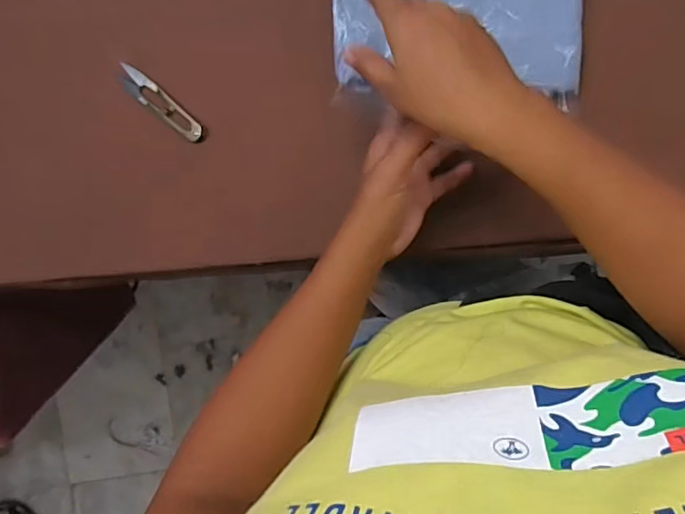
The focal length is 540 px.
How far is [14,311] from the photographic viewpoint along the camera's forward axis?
1.971ft

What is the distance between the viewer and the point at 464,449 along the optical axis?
20.0cm

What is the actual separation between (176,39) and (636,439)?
49.4 cm

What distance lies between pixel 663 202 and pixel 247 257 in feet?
1.126

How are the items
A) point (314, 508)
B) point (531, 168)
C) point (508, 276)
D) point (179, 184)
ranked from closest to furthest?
1. point (314, 508)
2. point (531, 168)
3. point (179, 184)
4. point (508, 276)

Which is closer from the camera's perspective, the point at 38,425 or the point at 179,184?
the point at 179,184

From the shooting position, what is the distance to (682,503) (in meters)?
0.165

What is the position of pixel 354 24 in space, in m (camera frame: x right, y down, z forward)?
(0.010, -0.189, 0.437)

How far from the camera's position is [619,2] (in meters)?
0.439

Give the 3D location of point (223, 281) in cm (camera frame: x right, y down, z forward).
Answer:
(-31.2, 6.4, 145.1)

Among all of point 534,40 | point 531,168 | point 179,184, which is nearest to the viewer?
point 531,168

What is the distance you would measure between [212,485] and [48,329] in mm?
389

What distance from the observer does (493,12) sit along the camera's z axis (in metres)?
0.435

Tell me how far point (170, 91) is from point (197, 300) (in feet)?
3.304

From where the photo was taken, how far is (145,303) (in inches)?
56.93

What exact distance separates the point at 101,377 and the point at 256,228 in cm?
123.2

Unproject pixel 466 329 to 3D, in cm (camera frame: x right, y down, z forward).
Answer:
(7.9, 4.6, 33.7)

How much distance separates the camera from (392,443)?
205 mm

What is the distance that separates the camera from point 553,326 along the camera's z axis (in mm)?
331

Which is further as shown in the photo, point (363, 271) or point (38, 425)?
point (38, 425)

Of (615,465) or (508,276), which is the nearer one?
(615,465)

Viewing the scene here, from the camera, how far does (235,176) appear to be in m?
0.500

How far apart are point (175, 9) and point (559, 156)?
1.290ft
